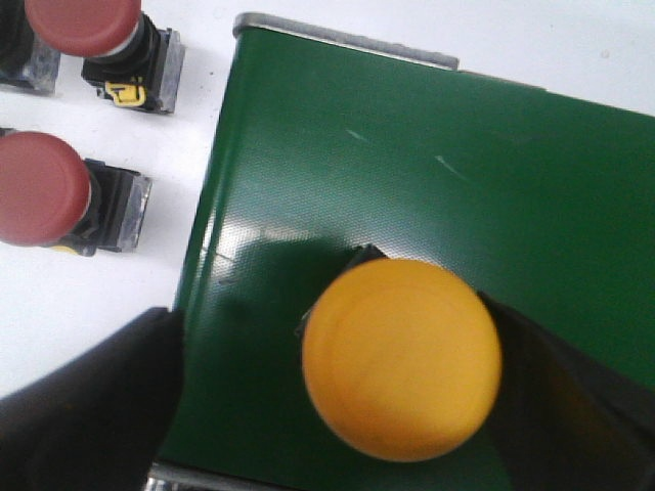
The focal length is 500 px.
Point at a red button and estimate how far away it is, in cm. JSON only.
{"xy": [44, 174], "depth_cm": 16.4}
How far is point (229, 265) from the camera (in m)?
0.17
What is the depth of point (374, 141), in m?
0.17
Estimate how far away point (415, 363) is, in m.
0.10
